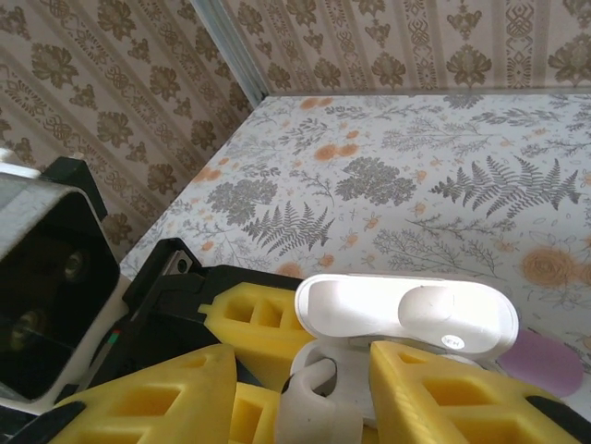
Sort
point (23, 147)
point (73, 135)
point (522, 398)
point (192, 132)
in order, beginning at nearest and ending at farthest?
point (522, 398) → point (23, 147) → point (73, 135) → point (192, 132)

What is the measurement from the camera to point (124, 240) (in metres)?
0.74

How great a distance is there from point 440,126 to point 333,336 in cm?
50.8

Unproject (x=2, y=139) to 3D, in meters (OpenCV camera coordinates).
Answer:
(-0.469, -0.130, 0.565)

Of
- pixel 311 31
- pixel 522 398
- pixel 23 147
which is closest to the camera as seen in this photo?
pixel 522 398

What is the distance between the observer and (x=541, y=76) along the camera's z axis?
516 mm

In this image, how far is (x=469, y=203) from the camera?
17.07 inches

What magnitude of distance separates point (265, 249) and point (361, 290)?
0.43 meters

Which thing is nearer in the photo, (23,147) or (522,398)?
(522,398)

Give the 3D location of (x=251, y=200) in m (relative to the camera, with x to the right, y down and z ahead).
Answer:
(-0.080, -0.037, 0.620)

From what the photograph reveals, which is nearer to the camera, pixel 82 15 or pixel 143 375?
pixel 143 375

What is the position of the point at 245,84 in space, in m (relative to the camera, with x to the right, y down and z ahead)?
(-0.129, -0.332, 0.872)

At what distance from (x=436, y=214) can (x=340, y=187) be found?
0.15 m

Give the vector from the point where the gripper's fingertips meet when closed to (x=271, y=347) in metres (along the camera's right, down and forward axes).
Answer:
(-0.010, 0.007, 0.028)

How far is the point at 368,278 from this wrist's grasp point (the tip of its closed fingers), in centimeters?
3.1

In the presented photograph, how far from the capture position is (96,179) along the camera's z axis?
26.81 inches

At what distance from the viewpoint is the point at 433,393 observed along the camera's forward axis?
71mm

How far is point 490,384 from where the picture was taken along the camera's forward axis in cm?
6.7

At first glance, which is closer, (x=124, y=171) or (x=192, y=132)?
(x=124, y=171)

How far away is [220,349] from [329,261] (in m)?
0.39

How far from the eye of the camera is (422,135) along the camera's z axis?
1.784ft

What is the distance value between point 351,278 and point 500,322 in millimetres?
41

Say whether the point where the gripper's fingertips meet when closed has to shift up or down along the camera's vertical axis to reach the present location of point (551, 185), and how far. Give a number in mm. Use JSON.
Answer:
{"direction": "up", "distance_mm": 76}

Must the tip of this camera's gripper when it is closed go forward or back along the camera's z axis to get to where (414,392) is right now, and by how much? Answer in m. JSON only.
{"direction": "back", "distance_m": 0.028}

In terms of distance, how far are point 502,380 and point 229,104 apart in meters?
0.88

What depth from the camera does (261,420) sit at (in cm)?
10.2

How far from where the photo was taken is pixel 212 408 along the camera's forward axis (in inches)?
2.85
